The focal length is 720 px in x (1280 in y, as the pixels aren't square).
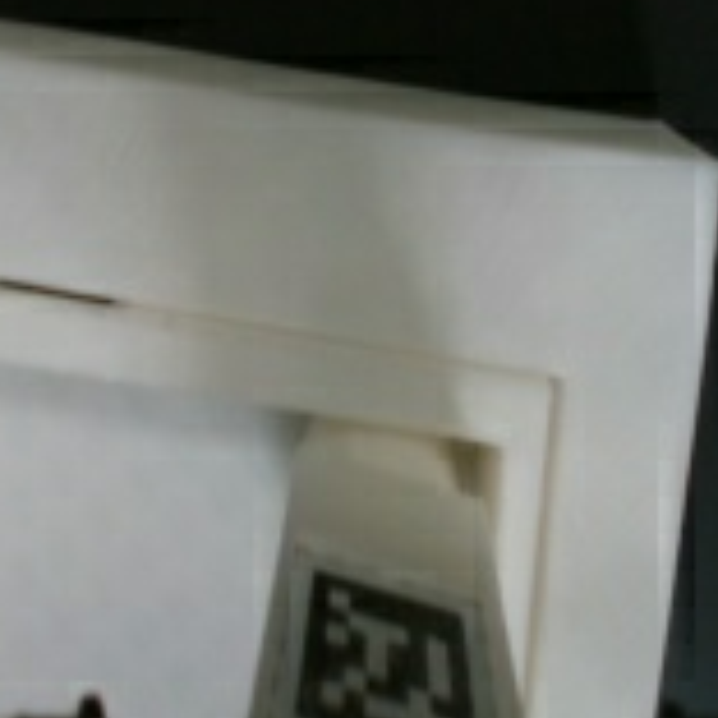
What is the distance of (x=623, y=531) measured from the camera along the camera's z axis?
0.12m

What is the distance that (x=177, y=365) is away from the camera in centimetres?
11.7

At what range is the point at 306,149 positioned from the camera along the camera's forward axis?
0.364 feet

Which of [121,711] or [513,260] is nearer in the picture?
[513,260]

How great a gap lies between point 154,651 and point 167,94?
0.244 feet

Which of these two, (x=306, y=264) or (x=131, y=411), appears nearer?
(x=306, y=264)

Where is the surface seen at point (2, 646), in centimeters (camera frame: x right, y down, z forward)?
(-7.7, 3.5, 15.5)

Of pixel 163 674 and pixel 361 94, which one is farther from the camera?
pixel 163 674

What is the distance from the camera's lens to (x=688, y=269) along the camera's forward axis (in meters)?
0.11

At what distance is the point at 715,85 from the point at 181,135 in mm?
94

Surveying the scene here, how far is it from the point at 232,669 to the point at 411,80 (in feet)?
0.26

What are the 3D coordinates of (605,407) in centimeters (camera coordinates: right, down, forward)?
(3.9, 0.4, 11.6)

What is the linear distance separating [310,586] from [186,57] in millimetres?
64

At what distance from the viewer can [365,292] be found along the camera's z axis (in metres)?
0.11

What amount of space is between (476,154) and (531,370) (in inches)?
0.84

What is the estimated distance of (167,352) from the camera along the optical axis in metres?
0.12

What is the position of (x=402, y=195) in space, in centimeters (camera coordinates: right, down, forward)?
(0.7, -1.4, 11.2)

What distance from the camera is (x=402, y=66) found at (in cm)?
13.5

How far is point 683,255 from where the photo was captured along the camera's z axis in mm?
112

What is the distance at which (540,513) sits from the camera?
0.12m

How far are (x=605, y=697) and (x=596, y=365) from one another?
0.03 m
